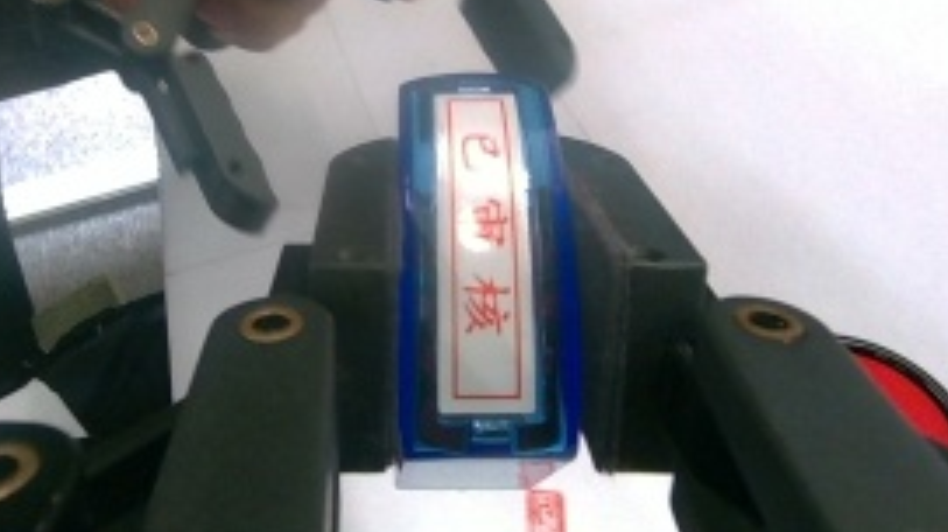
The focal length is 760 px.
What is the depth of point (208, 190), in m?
0.177
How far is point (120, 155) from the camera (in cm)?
145.9
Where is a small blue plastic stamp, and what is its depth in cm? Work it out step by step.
Location: (491, 306)
Opposite edges: (489, 78), (489, 484)
Apparent size = 484 − 78 = 406 px
Real size ≈ 4.9 cm
Distance from the camera = focal length × real size ÷ apparent size = 760 × 4.9 ÷ 406 = 9.2 cm
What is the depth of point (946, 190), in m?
0.313
